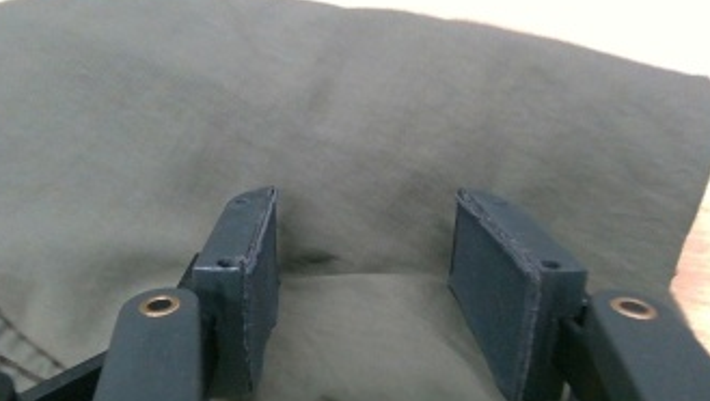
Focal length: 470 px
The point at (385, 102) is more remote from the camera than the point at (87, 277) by 3.0 cm.
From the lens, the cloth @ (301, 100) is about 12.3 cm away.
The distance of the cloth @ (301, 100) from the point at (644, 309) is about 8.8 cm.
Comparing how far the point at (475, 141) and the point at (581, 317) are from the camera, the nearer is the point at (581, 317).
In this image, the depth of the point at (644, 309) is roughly 6.9 cm.
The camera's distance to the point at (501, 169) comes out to 11.3 cm.
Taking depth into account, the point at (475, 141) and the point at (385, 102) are 2.5 cm apart.
